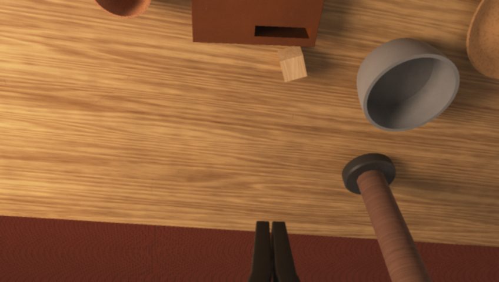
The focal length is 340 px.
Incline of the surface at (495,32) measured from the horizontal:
0 deg
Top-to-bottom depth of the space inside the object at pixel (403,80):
0.049 m
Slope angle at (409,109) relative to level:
82 deg
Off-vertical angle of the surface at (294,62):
90 deg
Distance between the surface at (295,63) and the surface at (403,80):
0.164 m
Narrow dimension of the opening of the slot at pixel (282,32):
0.013 m
